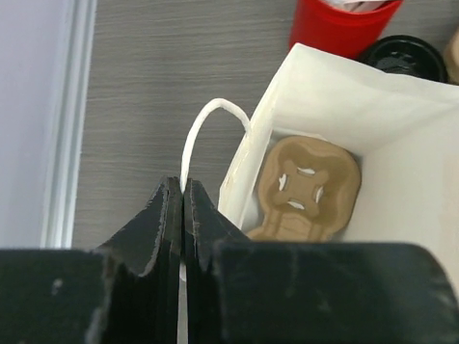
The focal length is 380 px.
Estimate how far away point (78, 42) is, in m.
0.59
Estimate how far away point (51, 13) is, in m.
0.59
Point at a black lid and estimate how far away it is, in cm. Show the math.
Position in the image: (402, 54)
Edge pixels: (368, 48), (442, 62)
Span in pixels = √((442 − 368)² + (62 − 48)²) = 75 px
Real span ≈ 7.9 cm
Distance from the camera = focal length × real span ÷ span in pixels = 380 × 7.9 ÷ 75 = 40.0 cm
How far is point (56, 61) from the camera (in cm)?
60.4
